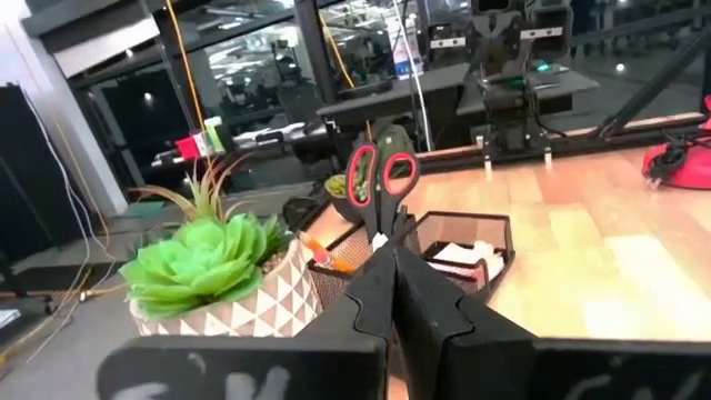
**Question:** The spot at (x=151, y=105) is how far from the camera? No need to be exact. Answer in a sentence.
**Answer:** The camera is separated from the spot at (x=151, y=105) by 4.0 m.

**Question:** How far is the spot at (x=10, y=206) from where the picture was taken? No need to be exact. Answer in a sentence.
**Answer:** The spot at (x=10, y=206) is at a depth of 3.4 m.

**Question:** What's the camera depth reading for the spot at (x=107, y=197)? No need to be exact. Answer in a sentence.
**Answer:** From where the picture was taken, the spot at (x=107, y=197) is about 4.3 m away.

